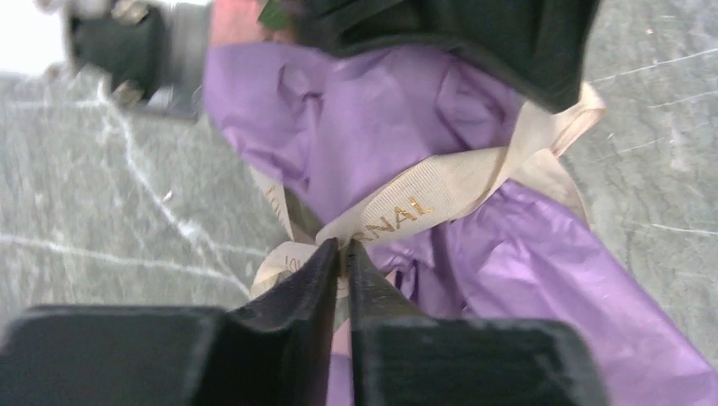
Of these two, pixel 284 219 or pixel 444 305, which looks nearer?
pixel 444 305

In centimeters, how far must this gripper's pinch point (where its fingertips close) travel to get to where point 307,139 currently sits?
8.0

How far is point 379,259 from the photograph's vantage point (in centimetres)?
15.3

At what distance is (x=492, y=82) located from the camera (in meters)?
0.167

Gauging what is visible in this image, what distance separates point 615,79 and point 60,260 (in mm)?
403

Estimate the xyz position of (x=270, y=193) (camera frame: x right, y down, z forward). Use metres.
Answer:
(-0.056, -0.008, 0.235)

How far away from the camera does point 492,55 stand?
0.122 metres

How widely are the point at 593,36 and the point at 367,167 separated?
17.0 cm

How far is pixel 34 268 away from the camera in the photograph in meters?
0.288

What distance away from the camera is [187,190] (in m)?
0.262

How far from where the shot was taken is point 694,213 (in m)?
0.190

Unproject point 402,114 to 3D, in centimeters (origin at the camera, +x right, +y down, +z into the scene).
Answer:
(1.8, -3.6, 14.4)

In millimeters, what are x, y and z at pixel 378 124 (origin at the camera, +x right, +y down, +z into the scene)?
(8, -32, 145)

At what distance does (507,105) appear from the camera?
166 millimetres

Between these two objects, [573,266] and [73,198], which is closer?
[573,266]

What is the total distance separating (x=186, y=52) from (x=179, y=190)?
0.630ft

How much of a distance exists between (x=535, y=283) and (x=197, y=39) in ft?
0.471

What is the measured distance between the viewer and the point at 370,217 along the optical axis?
14.4cm

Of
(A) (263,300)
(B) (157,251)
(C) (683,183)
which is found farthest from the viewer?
(B) (157,251)

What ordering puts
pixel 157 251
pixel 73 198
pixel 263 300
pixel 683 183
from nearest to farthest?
pixel 263 300
pixel 683 183
pixel 157 251
pixel 73 198

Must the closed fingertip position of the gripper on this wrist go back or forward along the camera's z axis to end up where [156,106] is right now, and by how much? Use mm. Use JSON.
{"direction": "back", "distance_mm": 53}

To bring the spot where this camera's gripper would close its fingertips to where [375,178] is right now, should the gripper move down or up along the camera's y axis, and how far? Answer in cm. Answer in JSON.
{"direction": "up", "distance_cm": 2.8}

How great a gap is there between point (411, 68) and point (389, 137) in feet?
0.111

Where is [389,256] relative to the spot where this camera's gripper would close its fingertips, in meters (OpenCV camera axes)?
(0.019, 0.004, 0.004)

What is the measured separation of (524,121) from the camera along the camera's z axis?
0.159 metres

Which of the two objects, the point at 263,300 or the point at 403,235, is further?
the point at 403,235

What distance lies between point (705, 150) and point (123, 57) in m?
0.262
